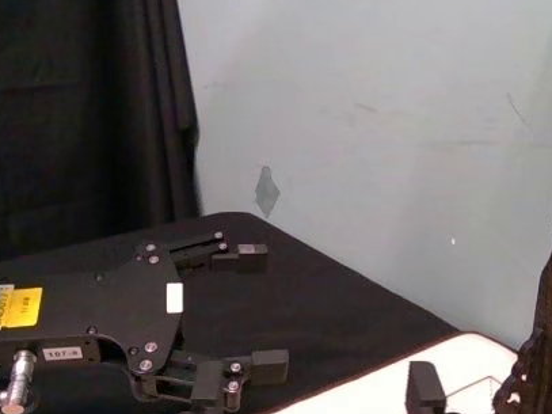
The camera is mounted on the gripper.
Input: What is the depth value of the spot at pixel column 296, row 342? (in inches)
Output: 18.9
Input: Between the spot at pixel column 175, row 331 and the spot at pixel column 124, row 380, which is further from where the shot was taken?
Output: spot at pixel column 124, row 380
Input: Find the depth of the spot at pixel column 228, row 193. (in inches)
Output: 35.4
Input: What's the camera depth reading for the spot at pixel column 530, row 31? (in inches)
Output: 14.8
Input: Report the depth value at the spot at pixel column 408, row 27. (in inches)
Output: 18.8
